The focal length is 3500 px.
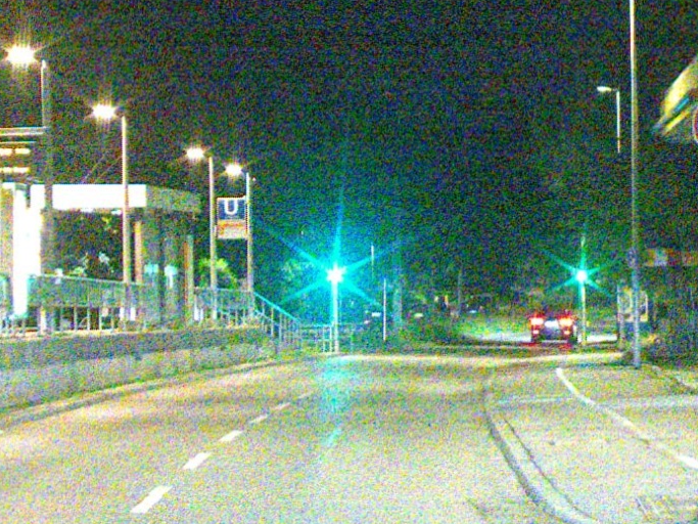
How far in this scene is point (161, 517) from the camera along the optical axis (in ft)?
77.3

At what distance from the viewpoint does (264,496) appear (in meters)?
25.8

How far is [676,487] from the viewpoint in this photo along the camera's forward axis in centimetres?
2564

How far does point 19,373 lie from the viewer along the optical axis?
1753 inches
